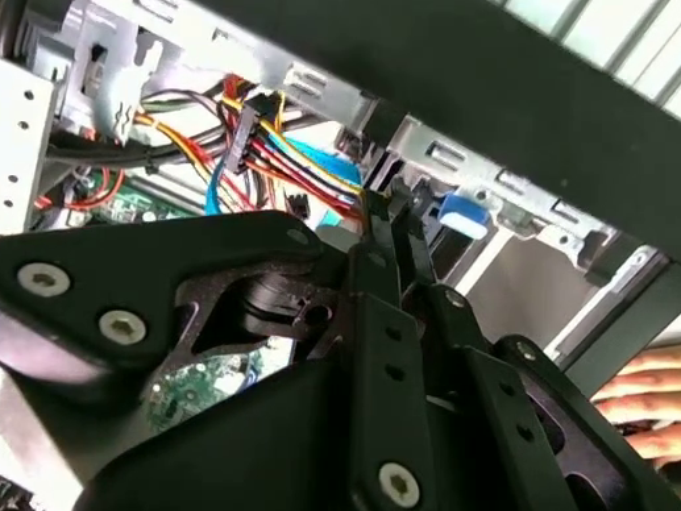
Where along the depth axis is point x=560, y=269, counting from the camera? Measure in inches. A rough figure will do. Reply in plain English.
Answer:
Maybe 10 inches.
Where along the depth axis is point x=386, y=382, counting from the camera? Measure in inches. A rough figure will do. Reply in plain English.
Answer:
Maybe 3 inches.
Where along the depth axis is point x=262, y=329, counting from the camera? Measure in inches. A rough figure will do. Reply in plain English.
Answer:
Maybe 4 inches.
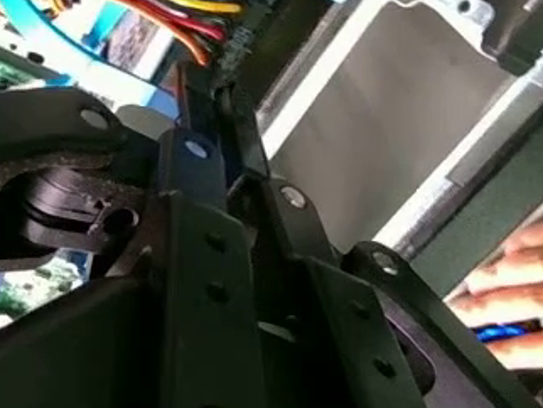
Where along the depth axis is point x=221, y=358, counting from the camera? Measure in inches. A rough figure will do. Reply in plain English.
Answer:
Maybe 3 inches.
Where along the depth axis is point x=14, y=334, counting from the camera? Measure in inches. A rough figure will do. Reply in plain English.
Answer:
Maybe 3 inches.
Where along the depth axis is point x=375, y=83, counting from the camera? Measure in inches. A rough figure will do. Reply in plain English.
Answer:
Maybe 11 inches.
